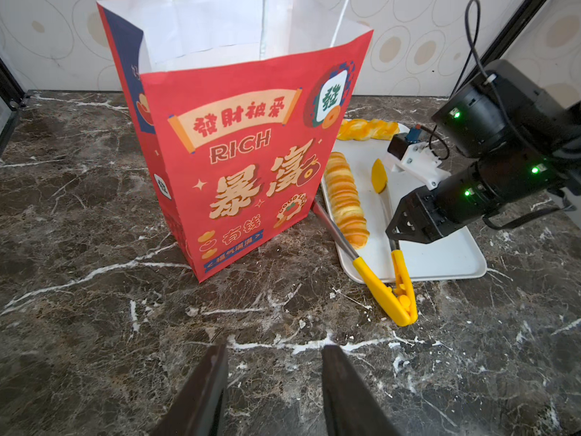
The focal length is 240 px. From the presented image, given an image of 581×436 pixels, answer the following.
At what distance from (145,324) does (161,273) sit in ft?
0.210

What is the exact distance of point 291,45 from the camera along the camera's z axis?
0.268 metres

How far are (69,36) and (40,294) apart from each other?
468mm

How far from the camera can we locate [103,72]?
50.6 cm

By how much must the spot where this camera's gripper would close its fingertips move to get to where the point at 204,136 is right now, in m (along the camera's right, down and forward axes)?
(-0.057, -0.106, 0.079)

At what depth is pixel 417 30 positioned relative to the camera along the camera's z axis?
0.641 meters

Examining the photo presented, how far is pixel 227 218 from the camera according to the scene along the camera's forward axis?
0.879 ft

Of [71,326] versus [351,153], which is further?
[351,153]

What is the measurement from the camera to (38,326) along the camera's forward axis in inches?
10.68

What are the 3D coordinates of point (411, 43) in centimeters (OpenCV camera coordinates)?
(31.5, -43.1, 66.4)

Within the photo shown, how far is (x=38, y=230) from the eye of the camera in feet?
1.074

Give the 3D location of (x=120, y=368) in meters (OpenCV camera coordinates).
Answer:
(-0.198, 0.164, 0.269)

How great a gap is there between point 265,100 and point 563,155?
26.5 cm

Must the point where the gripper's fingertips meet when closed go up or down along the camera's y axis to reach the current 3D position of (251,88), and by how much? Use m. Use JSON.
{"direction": "up", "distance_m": 0.137}

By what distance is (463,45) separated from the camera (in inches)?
27.92

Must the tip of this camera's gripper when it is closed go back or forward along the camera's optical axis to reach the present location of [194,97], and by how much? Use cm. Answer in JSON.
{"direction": "forward", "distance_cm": 5.4}

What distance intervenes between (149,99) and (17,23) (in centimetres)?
57.2

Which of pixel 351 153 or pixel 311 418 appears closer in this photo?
pixel 311 418

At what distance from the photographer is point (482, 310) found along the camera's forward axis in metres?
0.413

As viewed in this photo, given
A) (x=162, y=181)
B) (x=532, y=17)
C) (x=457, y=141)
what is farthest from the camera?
(x=532, y=17)

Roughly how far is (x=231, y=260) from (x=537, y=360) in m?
0.475

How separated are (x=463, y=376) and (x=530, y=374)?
110 mm

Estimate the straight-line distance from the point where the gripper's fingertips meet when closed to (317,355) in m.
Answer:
0.261

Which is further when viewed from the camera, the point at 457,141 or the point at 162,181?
the point at 457,141

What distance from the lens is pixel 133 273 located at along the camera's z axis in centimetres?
32.6

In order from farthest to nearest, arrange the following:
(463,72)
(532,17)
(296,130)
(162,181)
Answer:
(463,72) > (532,17) > (296,130) > (162,181)

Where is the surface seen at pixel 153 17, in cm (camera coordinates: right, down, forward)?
(-12.2, -16.6, 20.6)
